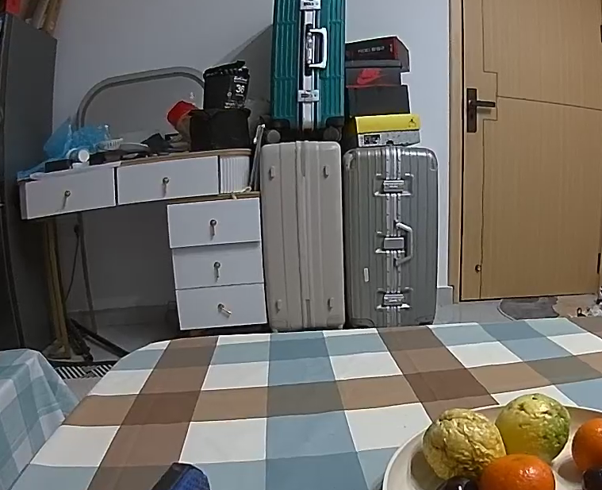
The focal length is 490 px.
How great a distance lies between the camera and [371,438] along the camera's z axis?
1.117ft

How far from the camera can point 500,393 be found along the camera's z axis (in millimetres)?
392

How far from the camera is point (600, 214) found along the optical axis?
234.3cm

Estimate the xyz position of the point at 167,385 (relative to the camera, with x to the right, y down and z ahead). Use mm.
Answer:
(-139, 134, 467)

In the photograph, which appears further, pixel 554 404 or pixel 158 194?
pixel 158 194

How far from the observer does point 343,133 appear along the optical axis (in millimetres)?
1890

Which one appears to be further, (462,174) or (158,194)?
(462,174)

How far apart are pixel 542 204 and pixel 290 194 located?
140.0 cm

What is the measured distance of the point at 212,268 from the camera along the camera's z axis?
71.69 inches

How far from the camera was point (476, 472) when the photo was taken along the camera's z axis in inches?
9.60

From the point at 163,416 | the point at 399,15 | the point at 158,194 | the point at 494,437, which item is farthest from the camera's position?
the point at 399,15

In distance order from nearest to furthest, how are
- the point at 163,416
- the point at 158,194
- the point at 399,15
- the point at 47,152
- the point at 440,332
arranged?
the point at 163,416
the point at 440,332
the point at 158,194
the point at 47,152
the point at 399,15

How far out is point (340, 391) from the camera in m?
0.431

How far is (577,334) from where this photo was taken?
0.525 metres

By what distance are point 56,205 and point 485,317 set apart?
6.318ft

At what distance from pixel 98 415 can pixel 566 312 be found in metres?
2.245

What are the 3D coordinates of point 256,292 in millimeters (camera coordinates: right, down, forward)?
(-169, 175, 1842)

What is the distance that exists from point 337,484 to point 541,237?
7.950ft

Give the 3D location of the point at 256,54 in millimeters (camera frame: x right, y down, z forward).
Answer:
(-241, -895, 2183)

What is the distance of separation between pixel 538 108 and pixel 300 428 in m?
2.400

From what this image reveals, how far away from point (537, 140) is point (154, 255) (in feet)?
6.476

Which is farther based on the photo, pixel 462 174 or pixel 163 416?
pixel 462 174

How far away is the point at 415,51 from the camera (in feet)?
7.222
